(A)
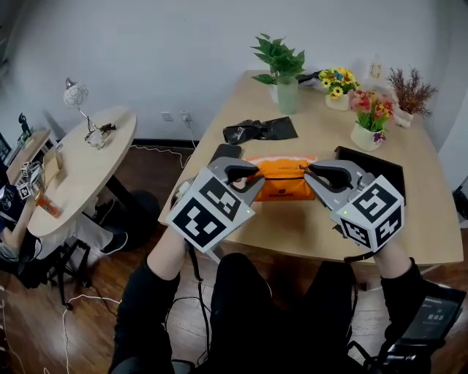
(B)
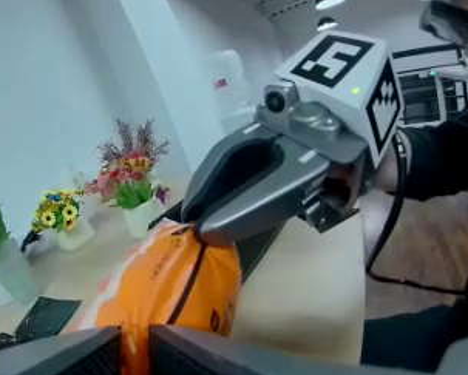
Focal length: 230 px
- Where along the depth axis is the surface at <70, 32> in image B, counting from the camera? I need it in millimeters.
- It's roughly 931 mm from the lens.
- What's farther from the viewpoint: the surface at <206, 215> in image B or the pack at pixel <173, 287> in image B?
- Farther: the surface at <206, 215> in image B
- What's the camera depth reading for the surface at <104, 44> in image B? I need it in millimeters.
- I'd say 1110 mm.
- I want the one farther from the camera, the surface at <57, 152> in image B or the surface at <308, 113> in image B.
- The surface at <57, 152> in image B, it's more distant.
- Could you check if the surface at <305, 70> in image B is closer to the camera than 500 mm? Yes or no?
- yes
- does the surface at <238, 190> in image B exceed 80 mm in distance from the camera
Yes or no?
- yes
